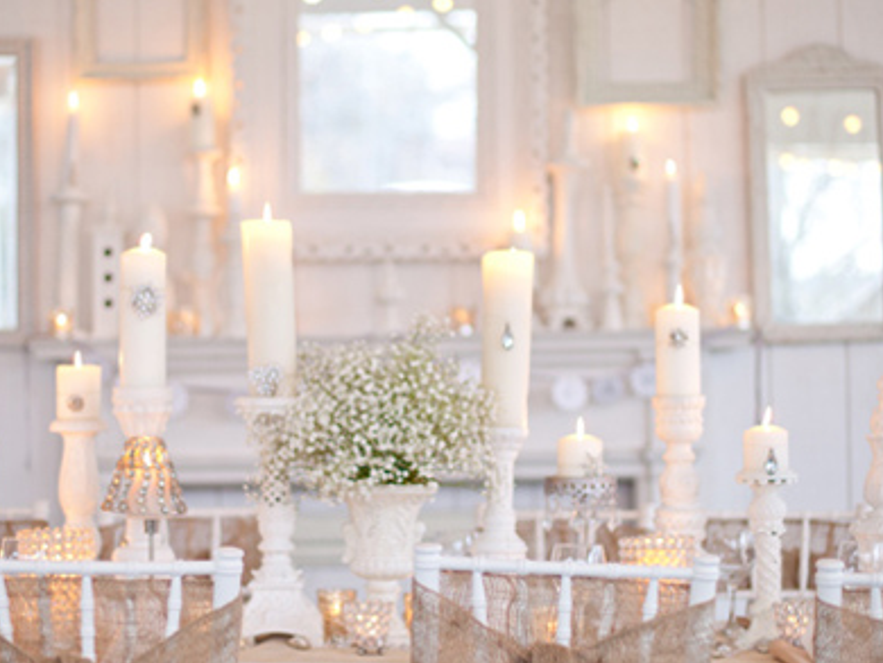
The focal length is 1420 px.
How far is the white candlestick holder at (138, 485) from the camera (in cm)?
210.1
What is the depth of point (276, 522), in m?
2.153
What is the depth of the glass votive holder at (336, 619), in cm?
212.7
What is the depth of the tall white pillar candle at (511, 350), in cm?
215.4
